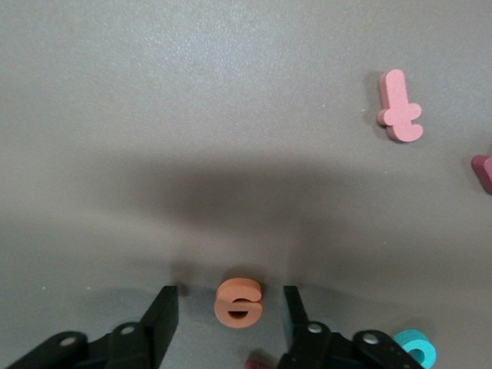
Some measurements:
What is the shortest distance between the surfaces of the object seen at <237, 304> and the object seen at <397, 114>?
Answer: approximately 9.5cm
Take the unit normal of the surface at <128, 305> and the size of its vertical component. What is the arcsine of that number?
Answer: approximately 90 deg
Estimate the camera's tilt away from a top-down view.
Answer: approximately 14 deg
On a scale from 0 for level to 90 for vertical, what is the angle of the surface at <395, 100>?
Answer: approximately 4 deg
